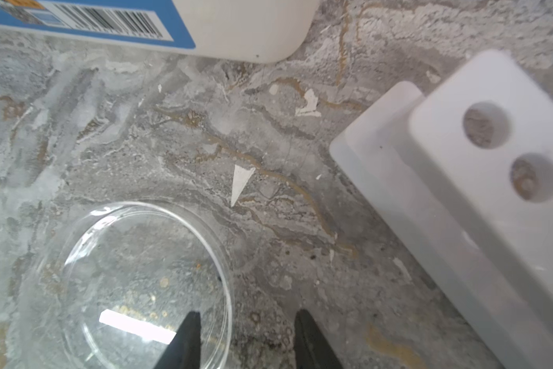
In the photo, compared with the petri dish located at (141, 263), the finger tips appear lower.
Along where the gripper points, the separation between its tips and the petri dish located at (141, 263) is 3.5 cm.
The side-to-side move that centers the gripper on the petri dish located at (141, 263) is 5.0 cm left.
